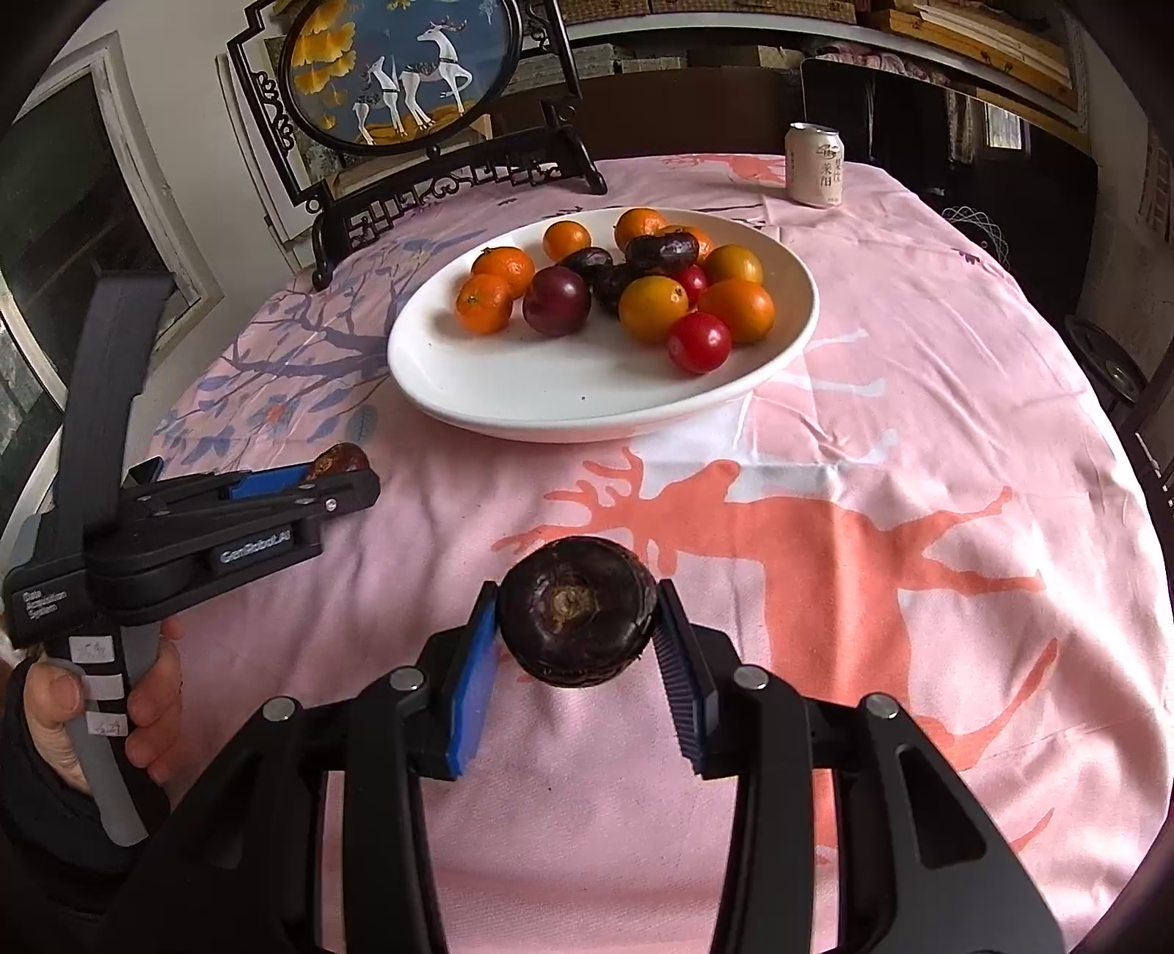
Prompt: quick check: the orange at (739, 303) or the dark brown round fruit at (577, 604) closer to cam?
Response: the dark brown round fruit

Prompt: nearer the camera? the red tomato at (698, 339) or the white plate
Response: the red tomato

